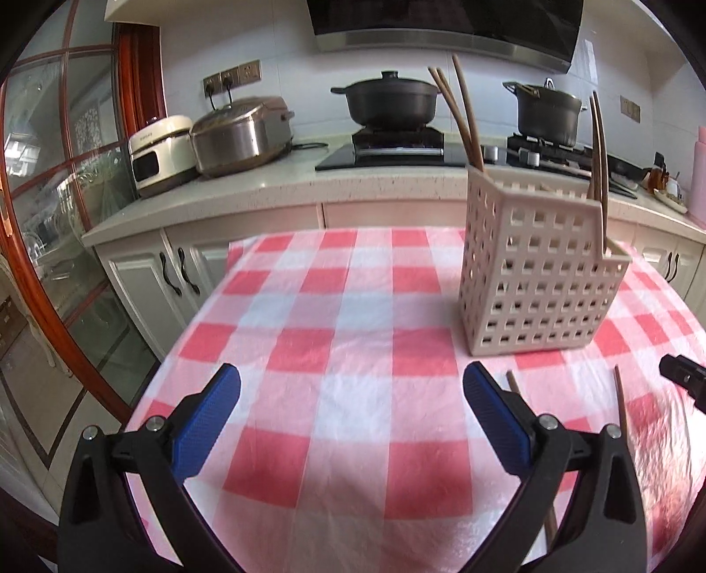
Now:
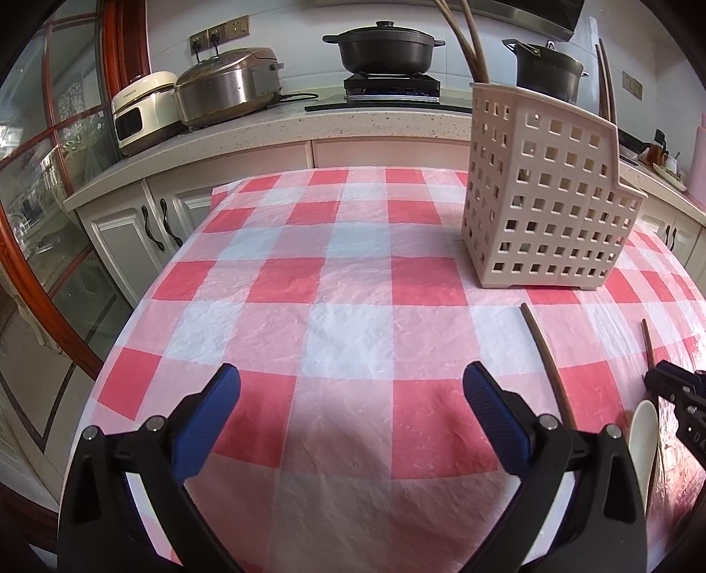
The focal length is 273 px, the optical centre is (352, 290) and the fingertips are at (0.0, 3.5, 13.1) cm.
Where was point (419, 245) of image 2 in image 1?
[418, 316]
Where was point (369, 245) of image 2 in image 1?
[374, 317]
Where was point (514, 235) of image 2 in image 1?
[500, 315]
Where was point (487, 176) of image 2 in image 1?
[478, 260]
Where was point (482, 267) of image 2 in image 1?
[472, 340]
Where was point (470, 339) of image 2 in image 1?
[458, 406]
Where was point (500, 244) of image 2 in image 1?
[487, 323]
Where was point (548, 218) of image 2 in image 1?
[532, 297]
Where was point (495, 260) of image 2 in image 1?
[483, 336]
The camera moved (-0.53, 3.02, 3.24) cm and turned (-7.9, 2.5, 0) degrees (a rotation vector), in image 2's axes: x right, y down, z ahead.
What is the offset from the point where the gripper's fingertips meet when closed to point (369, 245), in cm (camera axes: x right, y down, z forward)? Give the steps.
In image 1: (374, 317)
Lens distortion: small
Corrected for the turn = (374, 317) rotated by (7.9, -2.5, 0) degrees = (362, 279)
Parallax in y = 279 - 245 = 34 px
Pixels from centre = 279 - 290 = -11 px
Depth = (focal length * move down - pixels from centre * move ahead) / parallax = (273 * 3.02 - (-11) * 3.24) / 34 = (824.46 - (-35.64)) / 34 = 860.1 / 34 = 25.3 cm
Right of the camera = (x - centre x) * depth / focal length = (369 - 352) * 25.3 / 273 = 1.6 cm
Down from the camera = (y - centre y) * depth / focal length = (245 - 290) * 25.3 / 273 = -4.2 cm
From the fingertips = (right, down, depth) - fingertips = (1.6, -4.2, 25.3) - (0.0, 3.5, 13.1) = (1.6, -7.7, 12.2) cm
Is that point where the fingertips would close? no
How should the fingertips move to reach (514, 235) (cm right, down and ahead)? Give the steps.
In image 1: (500, 315)
Lens distortion: too large to triangulate
Depth by eye ~ 16.0 cm
Right of the camera ~ 11.1 cm
Down from the camera ~ -3.7 cm
From the fingertips = (right, down, depth) - fingertips = (11.1, -3.7, 16.0) - (0.0, 3.5, 13.1) = (11.1, -7.2, 2.9) cm
Is that point where the fingertips would close? no
